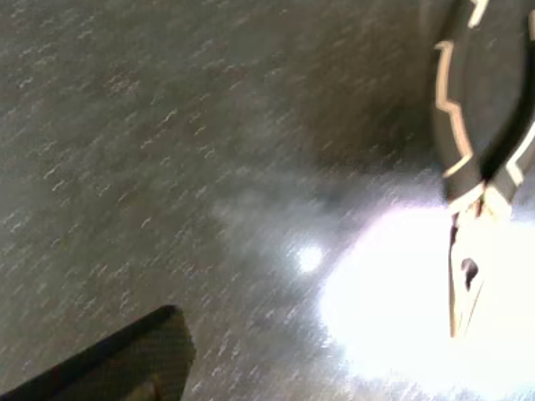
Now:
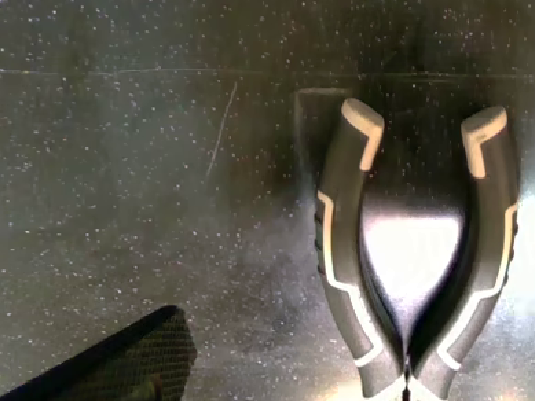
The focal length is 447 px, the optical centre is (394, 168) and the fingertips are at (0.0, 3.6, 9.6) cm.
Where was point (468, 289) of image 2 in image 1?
[531, 117]
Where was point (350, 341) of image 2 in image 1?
[444, 156]
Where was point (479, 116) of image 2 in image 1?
out of view
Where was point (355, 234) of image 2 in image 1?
[462, 73]
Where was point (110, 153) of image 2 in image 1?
[299, 16]
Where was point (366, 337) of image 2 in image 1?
[459, 149]
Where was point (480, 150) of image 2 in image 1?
out of view
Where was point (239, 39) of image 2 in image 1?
out of view
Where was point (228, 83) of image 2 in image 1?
out of view
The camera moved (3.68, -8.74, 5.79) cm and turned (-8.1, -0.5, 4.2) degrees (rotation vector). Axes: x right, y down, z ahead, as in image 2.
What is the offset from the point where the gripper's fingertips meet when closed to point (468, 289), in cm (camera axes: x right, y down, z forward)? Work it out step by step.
Same point in image 1: (531, 117)
Lens distortion: small
With the camera's turn undone = (531, 117) rotated by (8.1, 0.5, -4.2) degrees = (533, 41)
Parallax in y = 41 - 289 = -248 px
Pixels from centre = 41 - 168 = -127 px
Depth = (focal length * move down - pixels from centre * move ahead) / parallax = (447 * (-8.74) - (-127) * 5.79) / (-248) = (-3906.78 - (-735.33)) / (-248) = -3171.45 / (-248) = 12.8 cm
Right of the camera = (x - centre x) * depth / focal length = (468 - 394) * 12.8 / 447 = 2.1 cm
Down from the camera = (y - centre y) * depth / focal length = (289 - 168) * 12.8 / 447 = 3.5 cm
Offset = (right, down, depth) - fingertips = (2.1, 3.5, 12.8) - (0.0, 3.6, 9.6) = (2.1, -0.1, 3.2) cm
Between the fingers? no
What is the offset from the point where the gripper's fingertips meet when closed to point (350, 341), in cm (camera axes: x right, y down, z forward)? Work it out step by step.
Same point in image 1: (444, 156)
Lens distortion: small
With the camera's turn undone = (444, 156) rotated by (8.1, 0.5, -4.2) degrees = (445, 88)
Parallax in y = 88 - 341 = -253 px
Pixels from centre = 88 - 168 = -80 px
Depth = (focal length * move down - pixels from centre * move ahead) / parallax = (447 * (-8.74) - (-80) * 5.79) / (-253) = (-3906.78 - (-463.2)) / (-253) = -3443.58 / (-253) = 13.6 cm
Right of the camera = (x - centre x) * depth / focal length = (350 - 394) * 13.6 / 447 = -1.3 cm
Down from the camera = (y - centre y) * depth / focal length = (341 - 168) * 13.6 / 447 = 5.3 cm
Offset = (right, down, depth) - fingertips = (-1.3, 5.3, 13.6) - (0.0, 3.6, 9.6) = (-1.3, 1.7, 4.0) cm
Between the fingers? no
